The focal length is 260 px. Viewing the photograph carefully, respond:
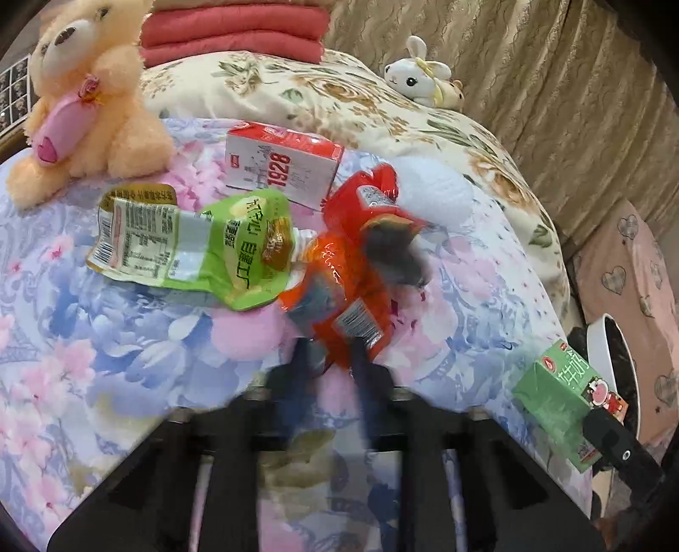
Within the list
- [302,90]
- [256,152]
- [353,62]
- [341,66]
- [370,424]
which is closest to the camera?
[370,424]

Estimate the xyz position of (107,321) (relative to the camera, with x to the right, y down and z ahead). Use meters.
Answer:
(-0.116, 0.023, 0.101)

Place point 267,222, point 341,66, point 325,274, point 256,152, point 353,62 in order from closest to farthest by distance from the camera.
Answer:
1. point 325,274
2. point 267,222
3. point 256,152
4. point 341,66
5. point 353,62

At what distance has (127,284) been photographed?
0.382 feet

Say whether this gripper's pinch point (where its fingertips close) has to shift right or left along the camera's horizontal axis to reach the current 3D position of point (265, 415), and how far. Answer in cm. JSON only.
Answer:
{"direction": "left", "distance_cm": 1.9}

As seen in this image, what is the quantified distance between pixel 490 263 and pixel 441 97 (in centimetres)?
66.4

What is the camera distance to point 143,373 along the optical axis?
9.4 centimetres

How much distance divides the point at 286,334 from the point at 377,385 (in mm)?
58

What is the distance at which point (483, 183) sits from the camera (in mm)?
343

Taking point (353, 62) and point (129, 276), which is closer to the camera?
point (129, 276)

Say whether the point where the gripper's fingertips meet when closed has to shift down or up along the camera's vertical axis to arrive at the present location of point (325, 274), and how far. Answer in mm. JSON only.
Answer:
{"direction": "up", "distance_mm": 37}

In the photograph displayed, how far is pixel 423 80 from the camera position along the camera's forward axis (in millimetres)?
507

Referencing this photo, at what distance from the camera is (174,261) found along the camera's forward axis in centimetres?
12.3

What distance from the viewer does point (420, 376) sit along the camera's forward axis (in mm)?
129

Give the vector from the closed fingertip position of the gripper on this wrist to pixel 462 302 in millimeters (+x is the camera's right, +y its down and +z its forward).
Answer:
(100, -18, 43)

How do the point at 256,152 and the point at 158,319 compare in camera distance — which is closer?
the point at 158,319

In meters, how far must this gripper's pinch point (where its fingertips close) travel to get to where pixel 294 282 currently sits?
0.042

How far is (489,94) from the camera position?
0.904 meters

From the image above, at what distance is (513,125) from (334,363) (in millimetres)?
1562

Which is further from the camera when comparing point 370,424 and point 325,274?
point 325,274

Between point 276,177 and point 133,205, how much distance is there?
10.6 centimetres

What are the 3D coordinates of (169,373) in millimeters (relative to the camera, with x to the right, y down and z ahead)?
(-72, 43, 99)

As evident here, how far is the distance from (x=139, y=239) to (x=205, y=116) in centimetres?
37.7

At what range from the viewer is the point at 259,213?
5.29 inches

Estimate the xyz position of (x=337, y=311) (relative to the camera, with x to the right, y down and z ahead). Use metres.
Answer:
(0.004, 0.014, 0.112)

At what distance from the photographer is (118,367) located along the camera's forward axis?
0.090m

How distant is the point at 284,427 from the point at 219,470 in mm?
26
